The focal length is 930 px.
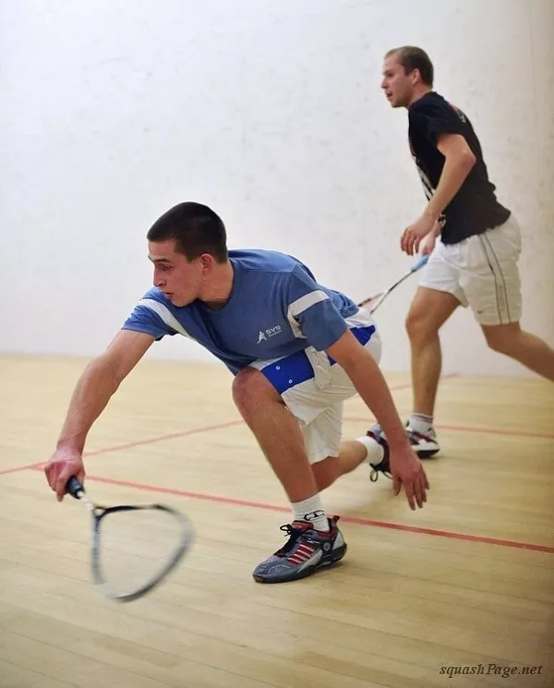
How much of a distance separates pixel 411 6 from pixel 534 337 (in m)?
2.38

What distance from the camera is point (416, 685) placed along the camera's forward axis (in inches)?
47.2

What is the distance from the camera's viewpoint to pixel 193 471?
266cm

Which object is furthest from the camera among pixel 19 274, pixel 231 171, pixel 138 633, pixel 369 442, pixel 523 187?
pixel 19 274

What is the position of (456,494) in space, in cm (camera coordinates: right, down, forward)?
(43, 36, 225)

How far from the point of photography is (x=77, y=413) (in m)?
1.53

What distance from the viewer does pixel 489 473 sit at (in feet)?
8.13

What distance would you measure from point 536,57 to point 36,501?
301 cm

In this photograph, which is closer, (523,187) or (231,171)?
(523,187)

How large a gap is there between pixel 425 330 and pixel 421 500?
121 centimetres

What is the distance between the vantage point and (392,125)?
4691mm

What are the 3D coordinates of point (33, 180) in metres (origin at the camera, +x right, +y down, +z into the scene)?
(-1.68, -1.13, 6.45)

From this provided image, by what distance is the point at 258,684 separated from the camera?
1229 millimetres

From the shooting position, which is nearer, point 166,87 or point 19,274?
point 166,87

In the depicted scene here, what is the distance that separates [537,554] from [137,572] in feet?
2.50

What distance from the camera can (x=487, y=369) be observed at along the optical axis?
4.47 meters

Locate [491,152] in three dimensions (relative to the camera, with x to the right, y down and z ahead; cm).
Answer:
(101, -90, 437)

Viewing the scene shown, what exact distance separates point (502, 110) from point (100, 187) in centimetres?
279

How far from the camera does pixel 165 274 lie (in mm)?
1602

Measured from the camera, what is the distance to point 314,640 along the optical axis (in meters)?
1.38

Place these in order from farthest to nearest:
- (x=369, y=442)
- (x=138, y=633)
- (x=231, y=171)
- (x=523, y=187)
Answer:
(x=231, y=171) > (x=523, y=187) > (x=369, y=442) > (x=138, y=633)

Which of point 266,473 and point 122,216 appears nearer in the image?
point 266,473

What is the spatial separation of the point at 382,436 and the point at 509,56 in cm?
255
